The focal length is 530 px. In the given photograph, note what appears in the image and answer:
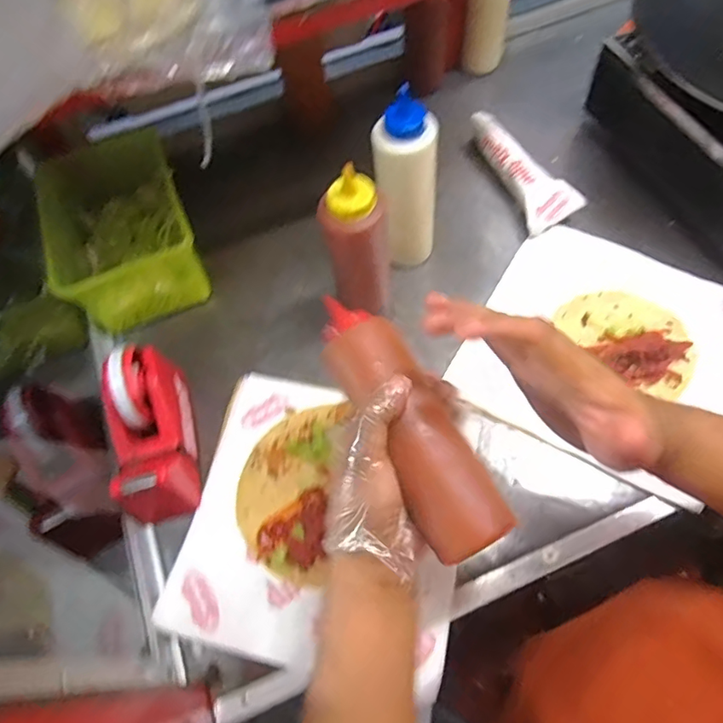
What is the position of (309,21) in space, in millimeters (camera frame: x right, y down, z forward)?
(-40, -265, 413)

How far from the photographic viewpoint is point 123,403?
0.49 m

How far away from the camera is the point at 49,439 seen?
48.8 centimetres

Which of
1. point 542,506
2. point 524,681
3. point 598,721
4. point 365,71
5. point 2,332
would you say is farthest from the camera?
point 2,332

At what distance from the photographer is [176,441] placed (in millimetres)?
507

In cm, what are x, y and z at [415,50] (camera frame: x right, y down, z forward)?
(7.9, -45.2, 77.0)

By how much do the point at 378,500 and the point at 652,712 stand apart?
0.18 meters

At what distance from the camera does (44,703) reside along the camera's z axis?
0.27 m

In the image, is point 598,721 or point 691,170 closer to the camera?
point 598,721

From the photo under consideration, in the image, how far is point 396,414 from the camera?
1.129 feet

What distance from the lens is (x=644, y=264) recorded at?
61.3 centimetres

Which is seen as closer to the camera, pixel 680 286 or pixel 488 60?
pixel 680 286

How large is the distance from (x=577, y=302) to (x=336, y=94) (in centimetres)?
47.5

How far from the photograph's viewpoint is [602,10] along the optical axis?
0.75m

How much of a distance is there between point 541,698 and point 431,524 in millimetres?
167

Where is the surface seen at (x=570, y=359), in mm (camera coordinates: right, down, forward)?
(120, -1, 305)

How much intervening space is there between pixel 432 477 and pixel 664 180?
1.717ft

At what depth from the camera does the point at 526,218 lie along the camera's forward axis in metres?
0.64

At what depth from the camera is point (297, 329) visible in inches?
23.74

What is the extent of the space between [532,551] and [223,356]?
0.38 m

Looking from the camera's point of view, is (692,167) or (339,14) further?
(692,167)

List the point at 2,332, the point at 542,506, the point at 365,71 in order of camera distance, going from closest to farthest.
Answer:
the point at 542,506
the point at 365,71
the point at 2,332

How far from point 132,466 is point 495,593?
34.0 centimetres
